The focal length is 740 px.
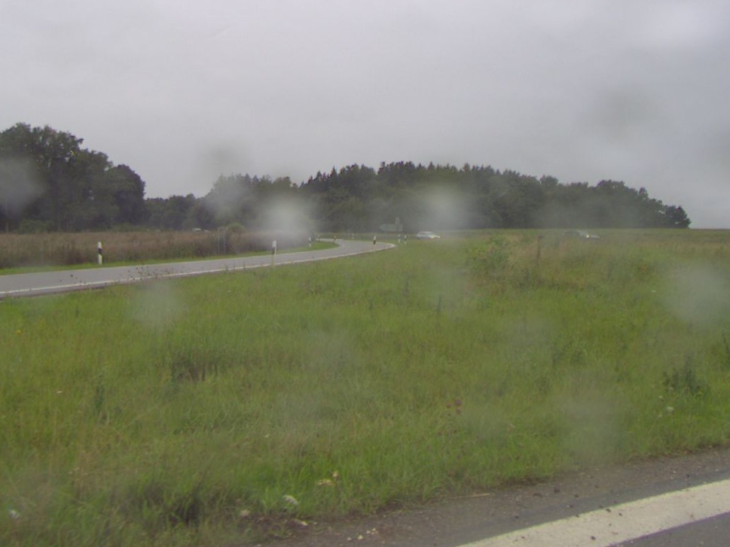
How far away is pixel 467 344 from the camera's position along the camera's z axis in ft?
29.4

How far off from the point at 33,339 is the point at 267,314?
2995 mm

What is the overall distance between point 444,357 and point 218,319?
2823mm

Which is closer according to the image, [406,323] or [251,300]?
[406,323]

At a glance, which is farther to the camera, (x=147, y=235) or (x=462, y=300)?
(x=147, y=235)

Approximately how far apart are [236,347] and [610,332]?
16.0 feet

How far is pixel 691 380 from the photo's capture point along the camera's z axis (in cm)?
687

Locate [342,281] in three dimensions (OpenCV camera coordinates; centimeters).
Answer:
(-45, 13, 1399)

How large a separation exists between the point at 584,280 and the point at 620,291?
2172mm

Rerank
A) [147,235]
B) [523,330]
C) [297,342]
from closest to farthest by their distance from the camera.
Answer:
[297,342]
[523,330]
[147,235]

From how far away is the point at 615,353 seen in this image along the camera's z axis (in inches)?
347

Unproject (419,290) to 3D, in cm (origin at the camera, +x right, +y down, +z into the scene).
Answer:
(86, 26, 1258)

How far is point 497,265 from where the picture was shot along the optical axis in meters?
16.6

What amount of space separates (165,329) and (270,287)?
5.58 metres

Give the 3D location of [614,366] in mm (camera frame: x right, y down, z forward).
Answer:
(2549, 919, 8450)

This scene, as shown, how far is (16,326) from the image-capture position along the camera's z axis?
930cm

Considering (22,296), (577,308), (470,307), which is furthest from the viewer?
(22,296)

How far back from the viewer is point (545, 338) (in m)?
9.10

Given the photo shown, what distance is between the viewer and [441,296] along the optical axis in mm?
11933

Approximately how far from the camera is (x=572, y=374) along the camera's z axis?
314 inches

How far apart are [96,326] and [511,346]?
5039 mm

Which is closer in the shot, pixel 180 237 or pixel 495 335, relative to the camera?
pixel 495 335

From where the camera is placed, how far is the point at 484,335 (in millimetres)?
9737
